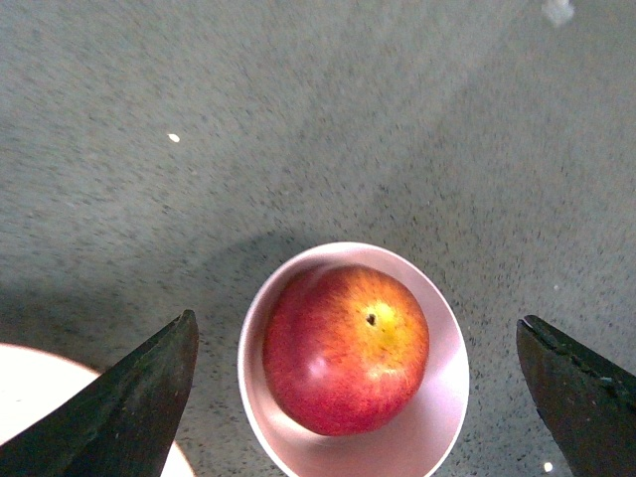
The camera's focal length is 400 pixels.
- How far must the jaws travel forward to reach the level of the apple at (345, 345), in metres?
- around 0.035 metres
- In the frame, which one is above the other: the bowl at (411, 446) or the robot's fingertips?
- the robot's fingertips
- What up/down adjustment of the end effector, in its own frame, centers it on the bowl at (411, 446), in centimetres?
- down by 10.9 centimetres
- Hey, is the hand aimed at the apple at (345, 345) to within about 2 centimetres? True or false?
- false
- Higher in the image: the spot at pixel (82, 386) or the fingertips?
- the fingertips
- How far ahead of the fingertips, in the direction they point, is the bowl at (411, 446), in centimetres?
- around 3.8 centimetres
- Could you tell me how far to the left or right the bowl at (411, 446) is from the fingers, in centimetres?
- right by 3.6 centimetres
